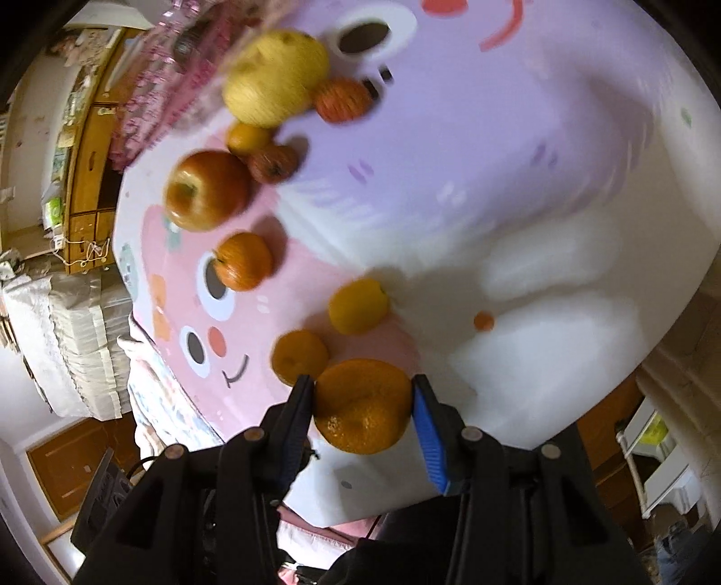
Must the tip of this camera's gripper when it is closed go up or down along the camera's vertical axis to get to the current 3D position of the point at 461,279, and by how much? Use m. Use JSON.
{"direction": "up", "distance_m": 0.053}

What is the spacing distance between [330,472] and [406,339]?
171 mm

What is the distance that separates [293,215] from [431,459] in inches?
6.60

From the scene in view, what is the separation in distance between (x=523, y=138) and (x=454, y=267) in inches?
3.38

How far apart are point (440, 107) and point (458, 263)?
9.2 centimetres

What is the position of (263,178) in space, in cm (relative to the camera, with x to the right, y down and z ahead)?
(-6.4, -8.6, 15.8)

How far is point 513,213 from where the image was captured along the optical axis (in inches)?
4.86

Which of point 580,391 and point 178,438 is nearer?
point 580,391

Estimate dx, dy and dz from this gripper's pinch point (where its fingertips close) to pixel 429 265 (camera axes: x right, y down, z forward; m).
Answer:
(0.037, -0.061, 0.022)

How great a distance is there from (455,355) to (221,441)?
26.21 inches

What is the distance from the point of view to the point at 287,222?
18.3 cm

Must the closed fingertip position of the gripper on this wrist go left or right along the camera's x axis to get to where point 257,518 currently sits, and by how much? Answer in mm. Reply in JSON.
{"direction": "left", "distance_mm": 25}

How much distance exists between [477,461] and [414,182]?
0.14 metres

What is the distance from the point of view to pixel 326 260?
0.18 meters

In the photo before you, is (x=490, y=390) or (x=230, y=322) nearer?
(x=490, y=390)

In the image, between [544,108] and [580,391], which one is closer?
[544,108]

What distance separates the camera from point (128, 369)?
134.9 cm

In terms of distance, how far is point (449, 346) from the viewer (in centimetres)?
15.8

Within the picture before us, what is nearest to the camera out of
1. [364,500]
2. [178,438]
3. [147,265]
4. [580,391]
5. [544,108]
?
[544,108]

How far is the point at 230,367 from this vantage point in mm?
260

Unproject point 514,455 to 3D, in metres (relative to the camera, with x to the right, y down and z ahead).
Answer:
(0.049, 0.047, 0.070)

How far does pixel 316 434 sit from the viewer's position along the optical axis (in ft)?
0.75

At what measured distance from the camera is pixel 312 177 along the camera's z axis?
0.17 meters

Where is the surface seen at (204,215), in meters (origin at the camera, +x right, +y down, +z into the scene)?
(-0.110, -0.066, 0.162)

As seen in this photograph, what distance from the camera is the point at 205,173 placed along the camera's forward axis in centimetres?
14.7

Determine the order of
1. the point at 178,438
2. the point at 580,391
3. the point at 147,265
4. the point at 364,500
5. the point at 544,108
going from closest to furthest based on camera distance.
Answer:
1. the point at 544,108
2. the point at 580,391
3. the point at 364,500
4. the point at 147,265
5. the point at 178,438

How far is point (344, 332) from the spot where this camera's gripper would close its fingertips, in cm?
3.8
